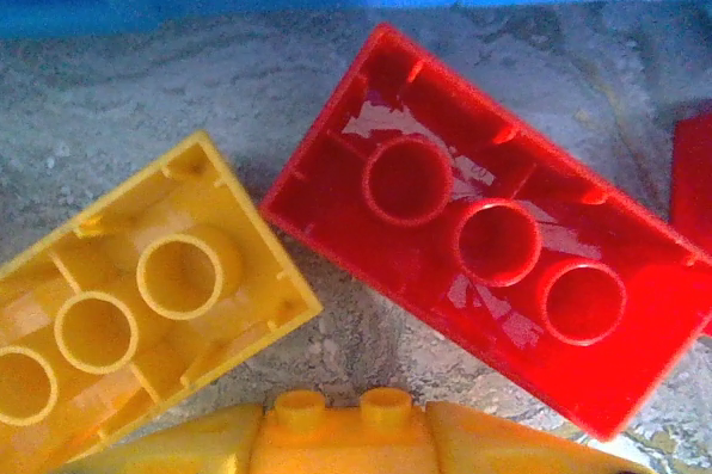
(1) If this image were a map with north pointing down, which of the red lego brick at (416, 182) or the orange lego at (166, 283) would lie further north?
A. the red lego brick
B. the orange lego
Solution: B.
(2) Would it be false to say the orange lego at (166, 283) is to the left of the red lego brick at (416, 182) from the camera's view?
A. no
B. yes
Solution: A.
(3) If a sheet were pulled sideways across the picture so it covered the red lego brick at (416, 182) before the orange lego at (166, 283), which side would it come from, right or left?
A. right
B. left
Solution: A.
